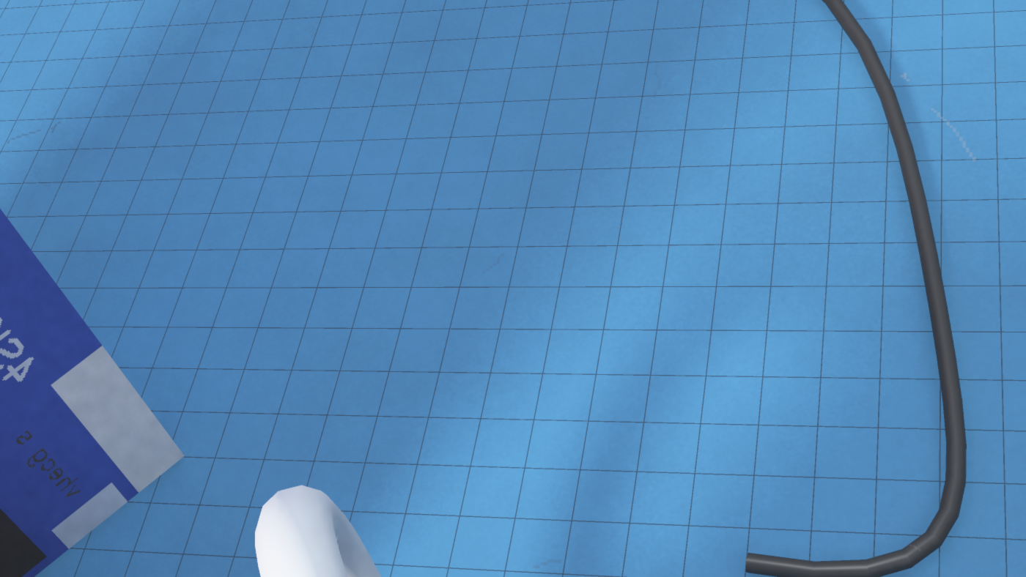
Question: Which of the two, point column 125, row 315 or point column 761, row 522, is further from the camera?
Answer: Point column 125, row 315

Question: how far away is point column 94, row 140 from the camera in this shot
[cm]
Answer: Approximately 33.7 centimeters

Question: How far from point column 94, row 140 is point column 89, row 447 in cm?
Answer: Approximately 10.0 centimeters

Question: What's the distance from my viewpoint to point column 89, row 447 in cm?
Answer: Approximately 25.9 centimeters

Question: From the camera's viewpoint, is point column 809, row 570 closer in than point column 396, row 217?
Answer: Yes

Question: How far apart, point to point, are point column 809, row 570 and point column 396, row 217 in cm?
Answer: Approximately 11.3 centimeters

